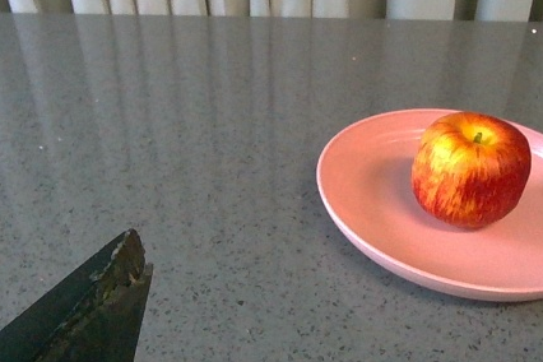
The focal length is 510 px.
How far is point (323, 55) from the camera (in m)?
0.611
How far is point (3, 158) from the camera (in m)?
0.402
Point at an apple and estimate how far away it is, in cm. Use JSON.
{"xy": [472, 161], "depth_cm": 29.2}
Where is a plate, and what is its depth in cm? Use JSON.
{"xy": [514, 259], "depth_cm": 30.7}
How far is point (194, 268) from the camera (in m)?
0.301
